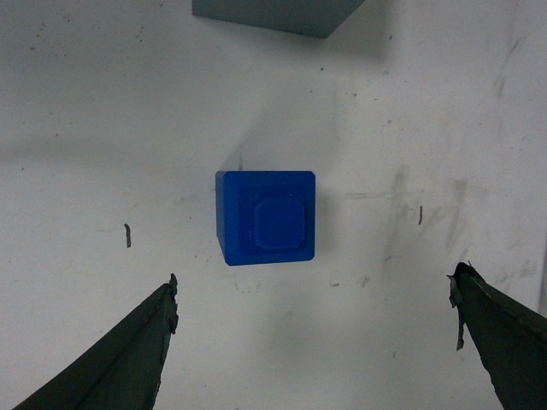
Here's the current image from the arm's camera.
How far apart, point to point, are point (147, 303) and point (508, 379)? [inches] 3.6
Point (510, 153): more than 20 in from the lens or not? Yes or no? No
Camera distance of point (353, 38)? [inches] 9.4
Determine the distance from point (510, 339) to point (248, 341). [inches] 7.5
